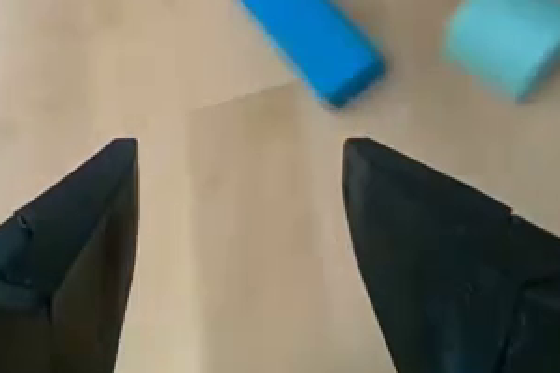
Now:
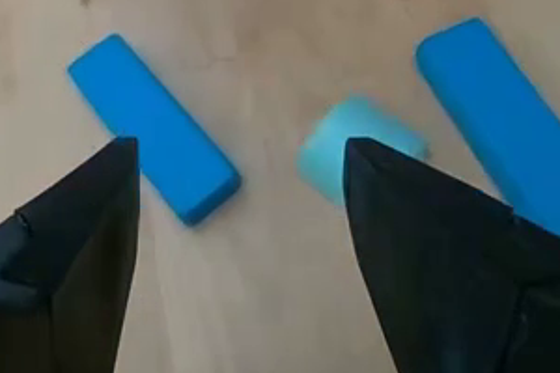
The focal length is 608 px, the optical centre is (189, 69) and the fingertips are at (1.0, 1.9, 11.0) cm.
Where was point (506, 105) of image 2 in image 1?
out of view
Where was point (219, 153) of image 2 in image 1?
[362, 40]
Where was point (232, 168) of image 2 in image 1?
[374, 54]
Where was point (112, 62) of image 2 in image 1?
out of view
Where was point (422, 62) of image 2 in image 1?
out of view
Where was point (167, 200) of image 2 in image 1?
[313, 85]
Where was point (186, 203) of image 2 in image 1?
[329, 89]
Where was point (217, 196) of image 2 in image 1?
[357, 82]
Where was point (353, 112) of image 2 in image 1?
out of view
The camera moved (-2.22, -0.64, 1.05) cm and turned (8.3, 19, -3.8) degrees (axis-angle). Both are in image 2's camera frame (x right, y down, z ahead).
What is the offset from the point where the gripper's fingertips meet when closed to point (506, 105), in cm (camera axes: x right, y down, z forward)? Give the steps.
Same point in image 1: out of view, so can't triangulate
Depth by eye ≈ 19.5 cm
Right of the camera = (x − centre x) × depth / focal length = (506 − 189) × 19.5 / 608 = 10.2 cm
Down from the camera = (y − centre y) × depth / focal length = (105 − 69) × 19.5 / 608 = 1.2 cm
From the fingertips = (right, down, depth) − fingertips = (10.2, 1.2, 19.5) − (1.0, 1.9, 11.0) = (9.2, -0.7, 8.5) cm
If I closed now, would that point be between the fingertips? no
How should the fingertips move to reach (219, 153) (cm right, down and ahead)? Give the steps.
Same point in image 1: (362, 40)
Lens distortion: small
Without the rotation = (362, 40) rotated by (-8.3, -19, 3.8) degrees = (155, 133)
Parallax in x = 155 − 219 = -64 px
Pixels from centre = 155 − 189 = -34 px
Depth = (focal length × move right − pixels from centre × move ahead) / parallax = (608 × (-2.22) − (-34) × 1.05) / (-64) = (-1349.76 − (-35.7)) / (-64) = -1314.06 / (-64) = 20.5 cm
Right of the camera = (x − centre x) × depth / focal length = (219 − 189) × 20.5 / 608 = 1.0 cm
Down from the camera = (y − centre y) × depth / focal length = (153 − 69) × 20.5 / 608 = 2.8 cm
From the fingertips = (right, down, depth) − fingertips = (1.0, 2.8, 20.5) − (1.0, 1.9, 11.0) = (0.0, 0.9, 9.5) cm
If I closed now, would that point be between the fingertips? no
